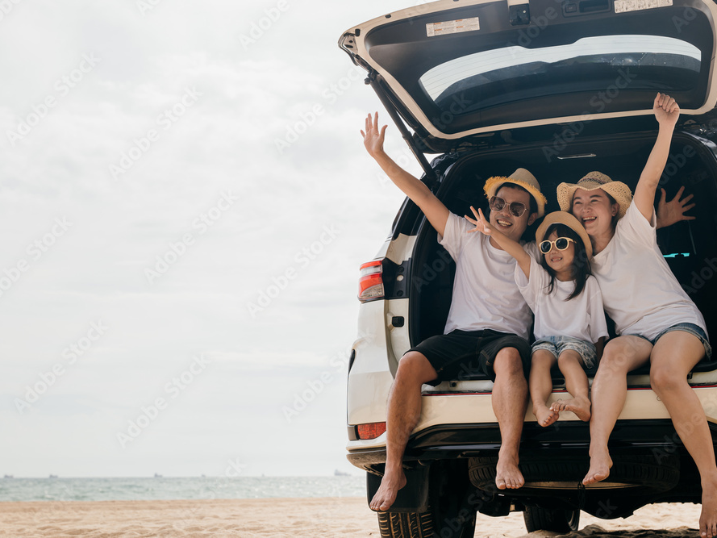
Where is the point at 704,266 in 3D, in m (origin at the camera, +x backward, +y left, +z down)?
(-3.52, -1.76, -0.01)

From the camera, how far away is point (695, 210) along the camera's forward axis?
393cm

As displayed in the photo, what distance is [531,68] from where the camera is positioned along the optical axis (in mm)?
3465

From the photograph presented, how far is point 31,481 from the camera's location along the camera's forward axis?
50004 millimetres

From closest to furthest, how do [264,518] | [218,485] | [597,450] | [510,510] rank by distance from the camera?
1. [597,450]
2. [510,510]
3. [264,518]
4. [218,485]

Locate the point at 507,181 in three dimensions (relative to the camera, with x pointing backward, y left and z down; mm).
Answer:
(-3662, -786, -463)

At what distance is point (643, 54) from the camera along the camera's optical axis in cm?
323

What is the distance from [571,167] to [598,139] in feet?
2.50

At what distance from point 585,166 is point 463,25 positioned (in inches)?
66.4

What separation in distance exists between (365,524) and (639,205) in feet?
19.1

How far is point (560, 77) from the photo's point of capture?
350 centimetres

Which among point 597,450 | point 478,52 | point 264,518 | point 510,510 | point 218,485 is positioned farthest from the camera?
point 218,485

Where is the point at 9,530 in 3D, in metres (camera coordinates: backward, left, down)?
(-7.31, 3.63, 2.72)

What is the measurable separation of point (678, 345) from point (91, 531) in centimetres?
591

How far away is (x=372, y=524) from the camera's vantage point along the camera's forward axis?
7979 mm

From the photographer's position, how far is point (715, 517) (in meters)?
2.60

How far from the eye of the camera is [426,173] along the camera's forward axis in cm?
373

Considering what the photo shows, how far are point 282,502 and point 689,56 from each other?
1435 cm

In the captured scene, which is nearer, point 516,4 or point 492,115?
point 516,4

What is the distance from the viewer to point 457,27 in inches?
118

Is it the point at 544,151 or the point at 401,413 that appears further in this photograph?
the point at 544,151

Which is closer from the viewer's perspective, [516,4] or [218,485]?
[516,4]

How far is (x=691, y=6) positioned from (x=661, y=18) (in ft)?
0.58
